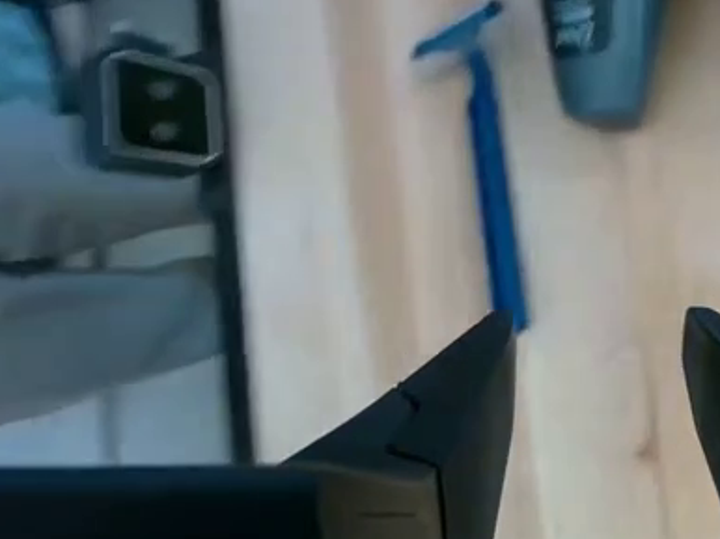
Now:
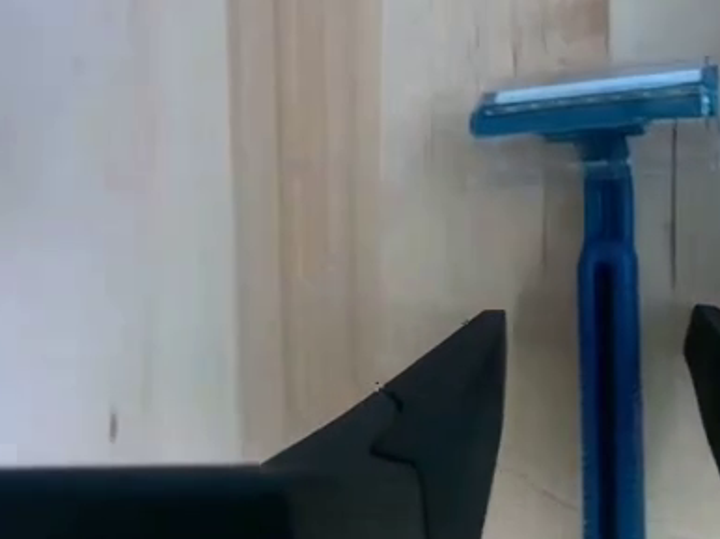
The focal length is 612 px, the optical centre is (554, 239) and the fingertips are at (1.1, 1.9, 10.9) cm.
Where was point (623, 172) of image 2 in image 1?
[478, 54]
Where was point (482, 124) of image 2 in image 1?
[417, 54]
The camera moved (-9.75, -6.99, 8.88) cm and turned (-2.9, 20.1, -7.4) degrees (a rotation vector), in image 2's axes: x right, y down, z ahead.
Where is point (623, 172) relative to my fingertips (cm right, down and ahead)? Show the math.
Same point in image 1: (478, 54)
Lens distortion: small
Without the rotation = (478, 54) rotated by (2.9, -20.1, 7.4) degrees = (268, -27)
Shift in x = 268 - 623 = -355 px
Pixels from centre = 268 - 554 = -286 px
Depth = (focal length × move right - pixels from centre × move ahead) / shift = (612 × (-9.75) - (-286) × 8.88) / (-355) = (-5967 - (-2539.68)) / (-355) = -3427.32 / (-355) = 9.7 cm
Right of the camera = (x - centre x) × depth / focal length = (623 - 554) × 9.7 / 612 = 1.1 cm
Down from the camera = (y - centre y) × depth / focal length = (172 - 239) × 9.7 / 612 = -1.1 cm
From the fingertips = (right, down, depth) - fingertips = (1.1, -1.1, 9.7) - (1.1, 1.9, 10.9) = (0.0, -3.0, -1.2) cm
Between the fingers? no
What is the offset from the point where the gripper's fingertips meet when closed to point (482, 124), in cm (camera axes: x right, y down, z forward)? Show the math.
Same point in image 1: (417, 54)
Lens distortion: small
Without the rotation = (417, 54) rotated by (2.9, -20.1, 7.4) degrees = (190, -46)
Shift in x = 190 - 482 = -292 px
Pixels from centre = 190 - 554 = -364 px
Depth = (focal length × move right - pixels from centre × move ahead) / shift = (612 × (-9.75) - (-364) × 8.88) / (-292) = (-5967 - (-3232.32)) / (-292) = -2734.68 / (-292) = 9.4 cm
Right of the camera = (x - centre x) × depth / focal length = (482 - 554) × 9.4 / 612 = -1.1 cm
Down from the camera = (y - centre y) × depth / focal length = (124 - 239) × 9.4 / 612 = -1.8 cm
From the fingertips = (right, down, depth) - fingertips = (-1.1, -1.8, 9.4) - (1.1, 1.9, 10.9) = (-2.2, -3.7, -1.5) cm
Between the fingers? no
